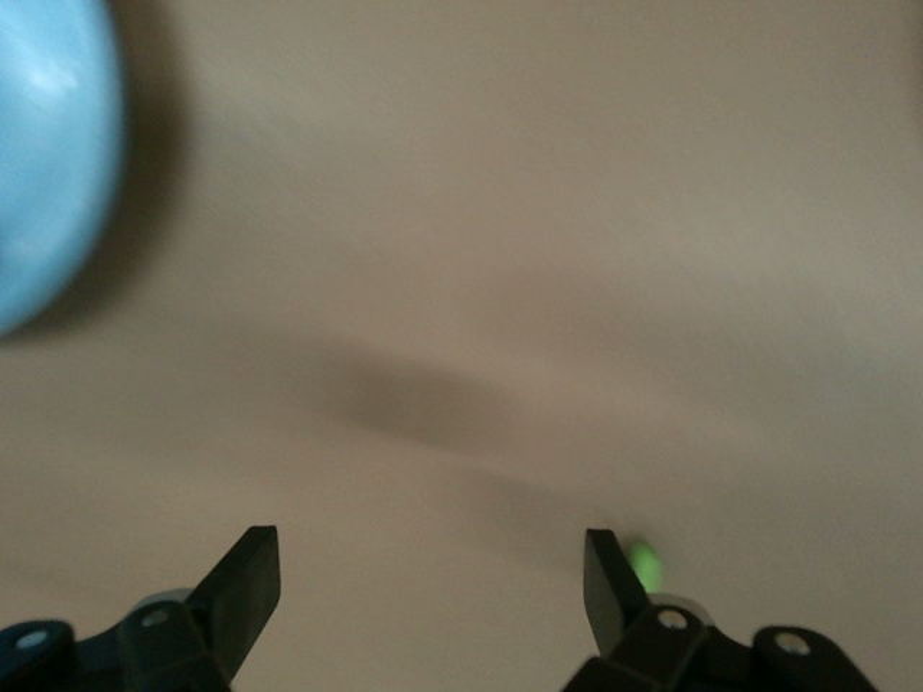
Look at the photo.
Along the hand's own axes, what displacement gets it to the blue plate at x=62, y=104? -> You'd move 14.0 cm to the left, 15.0 cm up and 5.6 cm forward.
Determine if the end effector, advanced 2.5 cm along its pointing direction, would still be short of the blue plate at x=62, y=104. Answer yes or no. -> Yes.
